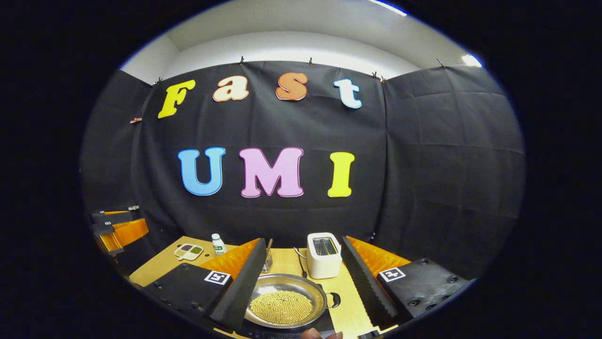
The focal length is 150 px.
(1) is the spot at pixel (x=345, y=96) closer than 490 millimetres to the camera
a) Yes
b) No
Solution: b)
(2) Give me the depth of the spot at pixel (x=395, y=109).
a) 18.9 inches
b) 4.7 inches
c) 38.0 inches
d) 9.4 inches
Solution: c)
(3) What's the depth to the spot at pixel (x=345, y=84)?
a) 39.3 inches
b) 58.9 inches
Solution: a)
